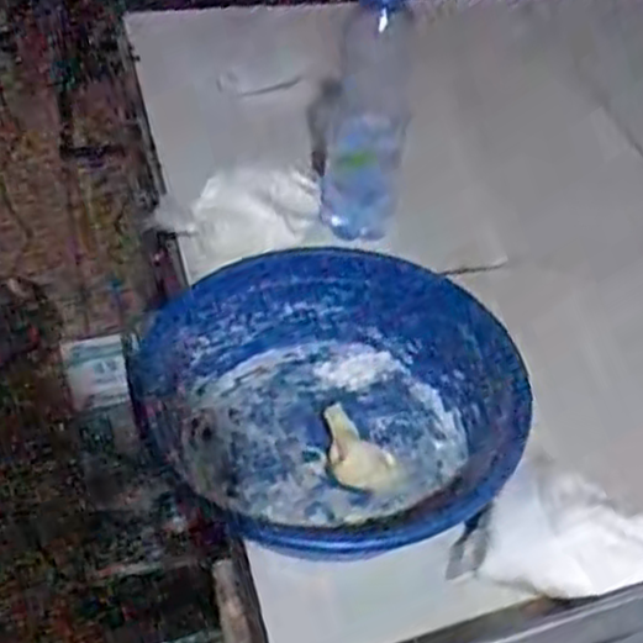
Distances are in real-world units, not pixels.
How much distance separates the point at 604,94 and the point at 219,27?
1.349 feet

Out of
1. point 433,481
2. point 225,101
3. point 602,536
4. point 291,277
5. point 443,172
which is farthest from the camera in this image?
point 225,101

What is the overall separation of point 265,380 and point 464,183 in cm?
26.7

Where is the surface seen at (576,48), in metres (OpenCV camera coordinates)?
(0.212, -0.226, 0.786)

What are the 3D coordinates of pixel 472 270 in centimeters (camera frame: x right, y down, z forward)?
(14.3, -4.8, 88.8)

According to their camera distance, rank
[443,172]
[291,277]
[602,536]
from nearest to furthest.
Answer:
[602,536] → [291,277] → [443,172]

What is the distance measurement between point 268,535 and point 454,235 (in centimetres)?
36.7

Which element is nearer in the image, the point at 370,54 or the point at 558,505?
the point at 558,505

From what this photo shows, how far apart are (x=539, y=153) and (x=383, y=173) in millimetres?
143

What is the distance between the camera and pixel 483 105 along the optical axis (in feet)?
2.643

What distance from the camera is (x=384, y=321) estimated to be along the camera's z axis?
740 millimetres

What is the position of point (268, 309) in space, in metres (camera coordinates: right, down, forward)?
(-0.041, -0.009, 0.728)

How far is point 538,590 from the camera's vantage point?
22.96 inches

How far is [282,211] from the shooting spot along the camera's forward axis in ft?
2.738

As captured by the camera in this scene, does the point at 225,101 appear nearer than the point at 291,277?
No

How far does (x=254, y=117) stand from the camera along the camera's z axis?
1.069 metres

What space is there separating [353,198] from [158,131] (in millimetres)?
403

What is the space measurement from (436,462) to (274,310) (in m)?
0.173

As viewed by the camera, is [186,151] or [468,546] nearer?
[468,546]

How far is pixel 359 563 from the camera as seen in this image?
2.015 feet

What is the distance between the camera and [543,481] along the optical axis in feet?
1.945

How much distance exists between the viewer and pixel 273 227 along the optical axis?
83.7 cm

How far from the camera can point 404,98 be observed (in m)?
0.780
